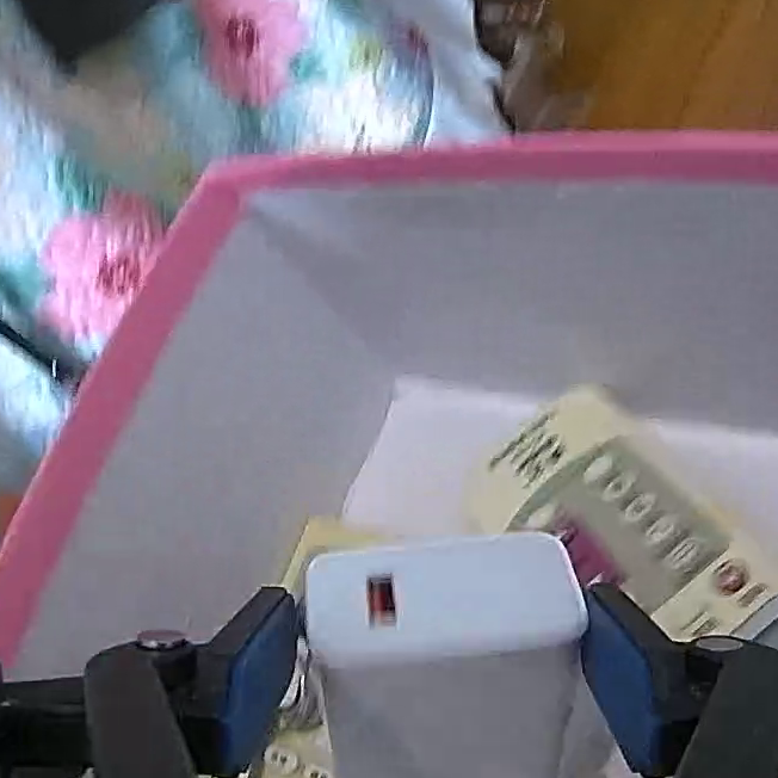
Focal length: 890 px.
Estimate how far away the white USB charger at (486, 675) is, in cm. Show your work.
Actual size ≈ 3.7 cm
Edge pixels: (322, 698), (579, 662)
Apparent size = √((579 − 322)² + (698 − 662)²) = 260 px
Depth = focal length × actual size ÷ apparent size = 890 × 3.7 ÷ 260 = 12.7 cm
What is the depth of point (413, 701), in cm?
12.4
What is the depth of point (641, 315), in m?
0.213
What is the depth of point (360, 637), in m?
0.121
